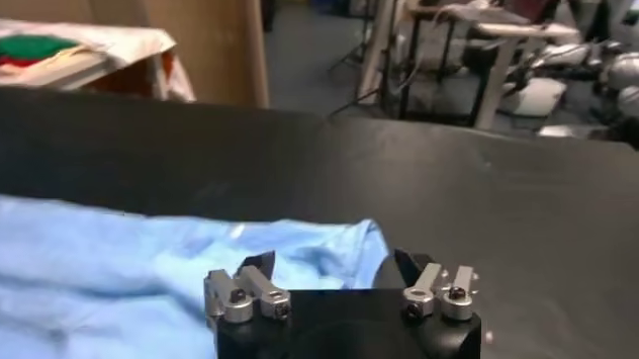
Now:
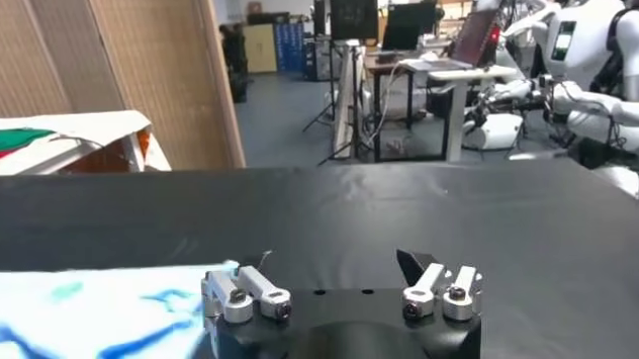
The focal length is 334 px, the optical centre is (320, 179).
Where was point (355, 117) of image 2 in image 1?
[386, 63]
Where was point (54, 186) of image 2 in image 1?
[79, 104]
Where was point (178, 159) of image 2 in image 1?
[200, 87]
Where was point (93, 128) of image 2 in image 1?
[118, 45]
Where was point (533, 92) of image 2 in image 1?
[589, 60]
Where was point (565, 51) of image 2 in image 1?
[638, 16]
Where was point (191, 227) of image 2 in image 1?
[217, 166]
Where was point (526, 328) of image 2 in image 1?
[554, 322]
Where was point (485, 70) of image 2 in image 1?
[543, 28]
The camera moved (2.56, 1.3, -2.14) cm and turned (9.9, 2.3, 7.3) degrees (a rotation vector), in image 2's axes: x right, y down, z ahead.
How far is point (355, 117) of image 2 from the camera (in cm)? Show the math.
Match in image 1: (386, 63)
Lens distortion: small
With the camera's turn undone = (386, 63) rotated by (-9.9, -2.3, -7.3) degrees = (359, 119)
Disparity in x = 359 - 355 = 4 px, too small to triangulate
Depth ≈ 221.5 cm
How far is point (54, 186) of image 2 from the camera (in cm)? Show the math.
Match in image 1: (79, 104)
Lens distortion: small
With the camera's turn undone = (79, 104) rotated by (-9.9, -2.3, -7.3) degrees = (58, 194)
Disparity in y = 194 - 186 = 8 px, too small to triangulate
Depth ≈ 63.2 cm
